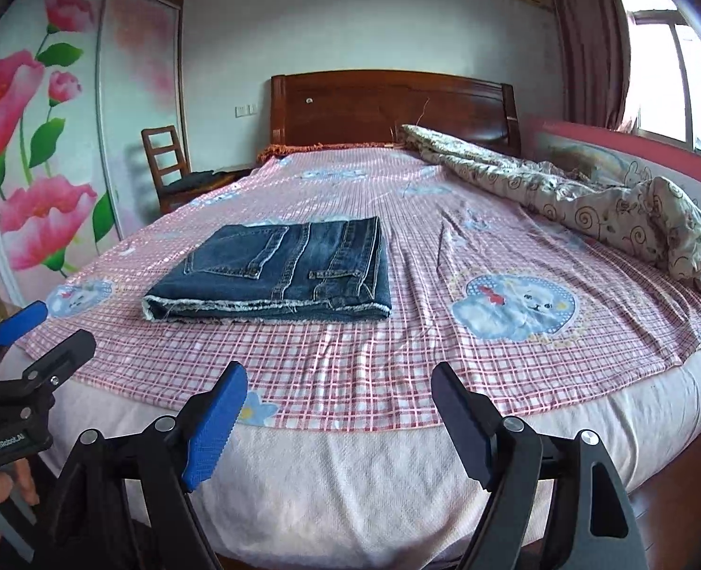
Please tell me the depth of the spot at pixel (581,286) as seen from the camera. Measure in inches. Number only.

12.9

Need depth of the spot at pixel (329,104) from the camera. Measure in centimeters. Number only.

174.8

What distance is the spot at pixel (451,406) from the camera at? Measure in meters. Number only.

0.089

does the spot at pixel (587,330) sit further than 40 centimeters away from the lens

no

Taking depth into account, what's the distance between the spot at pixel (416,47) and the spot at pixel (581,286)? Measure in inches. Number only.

84.6

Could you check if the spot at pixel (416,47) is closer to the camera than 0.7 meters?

no

